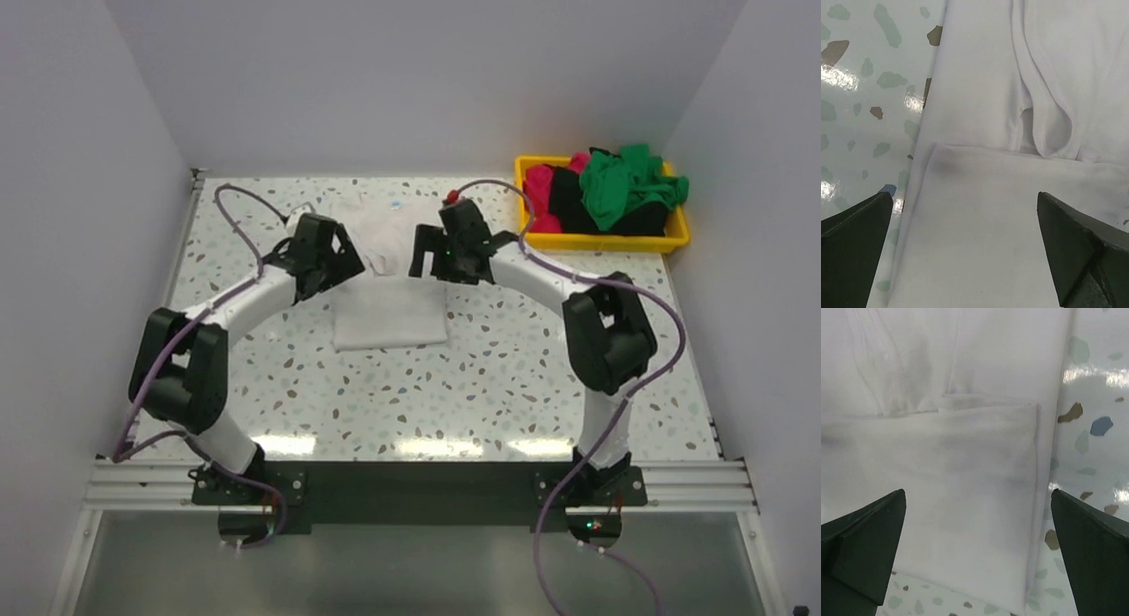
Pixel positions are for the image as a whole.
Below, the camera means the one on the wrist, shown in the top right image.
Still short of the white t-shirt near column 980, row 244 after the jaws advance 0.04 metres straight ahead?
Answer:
No
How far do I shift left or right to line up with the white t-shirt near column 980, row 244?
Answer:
Right: 0.011 metres
